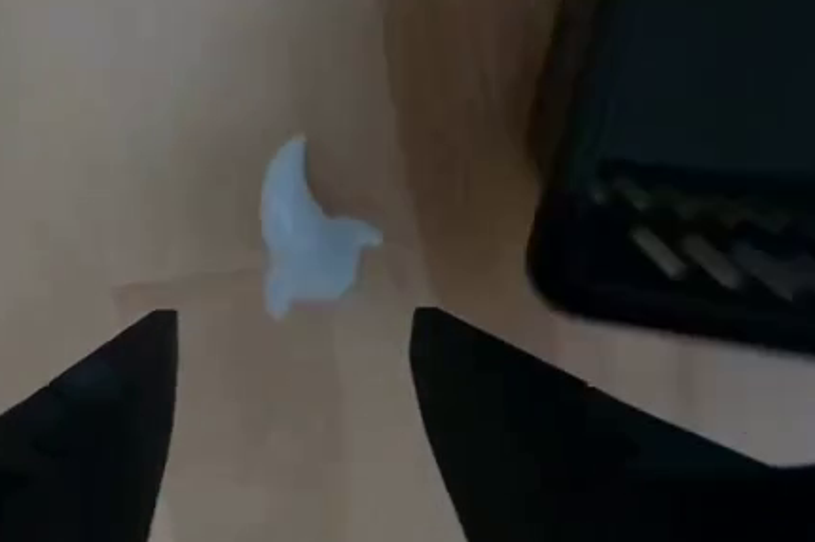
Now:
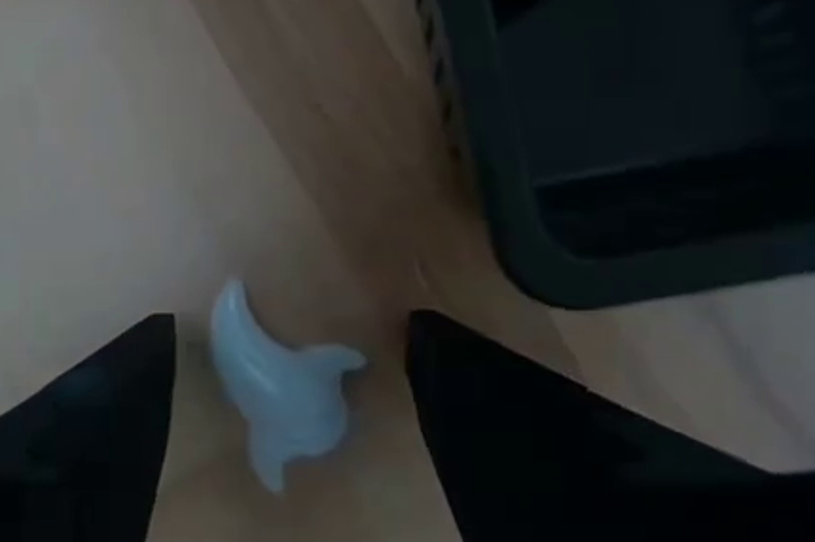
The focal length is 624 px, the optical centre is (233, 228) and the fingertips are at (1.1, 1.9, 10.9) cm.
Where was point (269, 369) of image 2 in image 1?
[303, 222]
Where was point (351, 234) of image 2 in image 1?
[414, 135]
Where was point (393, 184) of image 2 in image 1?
[471, 87]
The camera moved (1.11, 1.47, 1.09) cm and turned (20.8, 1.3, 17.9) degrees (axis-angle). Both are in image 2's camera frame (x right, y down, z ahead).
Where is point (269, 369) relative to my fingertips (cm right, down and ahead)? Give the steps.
In image 1: (303, 222)
Lens distortion: small
Corrected for the turn = (303, 222) rotated by (-20.8, -1.3, -17.9) degrees = (324, 433)
Shift in y = 433 - 369 = 64 px
Pixels from centre = 433 - 228 = 205 px
Depth = (focal length · move down - pixels from centre · move ahead) / shift = (624 · 1.47 - 205 · 1.09) / 64 = (917.28 - 223.45) / 64 = 693.83 / 64 = 10.8 cm
Right of the camera = (x - centre x) · depth / focal length = (269 - 233) · 10.8 / 624 = 0.6 cm
Down from the camera = (y - centre y) · depth / focal length = (369 - 228) · 10.8 / 624 = 2.4 cm
Offset = (right, down, depth) - fingertips = (0.6, 2.4, 10.8) - (1.1, 1.9, 10.9) = (-0.5, 0.5, -0.1) cm
If I closed now, would that point be between the fingertips? yes
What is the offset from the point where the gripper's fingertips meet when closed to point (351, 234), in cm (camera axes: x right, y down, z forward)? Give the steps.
In image 1: (414, 135)
Lens distortion: small
Corrected for the turn = (414, 135) rotated by (-20.8, -1.3, -17.9) degrees = (397, 311)
Shift in y = 311 - 234 = 77 px
Pixels from centre = 311 - 228 = 83 px
Depth = (focal length · move down - pixels from centre · move ahead) / shift = (624 · 1.47 - 83 · 1.09) / 77 = (917.28 - 90.47) / 77 = 826.81 / 77 = 10.7 cm
Right of the camera = (x - centre x) · depth / focal length = (351 - 233) · 10.7 / 624 = 2.0 cm
Down from the camera = (y - centre y) · depth / focal length = (234 - 228) · 10.7 / 624 = 0.1 cm
Offset = (right, down, depth) - fingertips = (2.0, 0.1, 10.7) - (1.1, 1.9, 10.9) = (0.9, -1.8, -0.2) cm
If I closed now, would that point be between the fingertips? maybe
